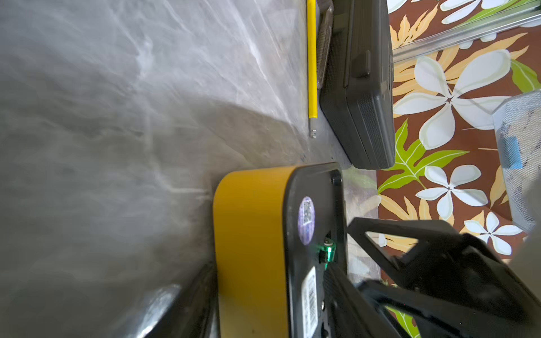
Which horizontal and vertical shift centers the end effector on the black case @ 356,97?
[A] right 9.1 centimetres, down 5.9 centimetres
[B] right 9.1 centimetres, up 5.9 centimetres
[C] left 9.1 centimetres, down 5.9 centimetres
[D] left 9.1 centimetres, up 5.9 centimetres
B
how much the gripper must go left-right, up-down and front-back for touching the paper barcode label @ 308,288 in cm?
Right 1.9 centimetres, down 0.0 centimetres, back 0.6 centimetres
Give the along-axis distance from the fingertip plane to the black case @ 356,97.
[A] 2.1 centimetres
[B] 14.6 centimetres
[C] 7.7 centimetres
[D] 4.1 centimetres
B
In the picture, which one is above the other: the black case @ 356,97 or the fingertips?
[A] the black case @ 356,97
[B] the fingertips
A
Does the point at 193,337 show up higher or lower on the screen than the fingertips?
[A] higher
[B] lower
B
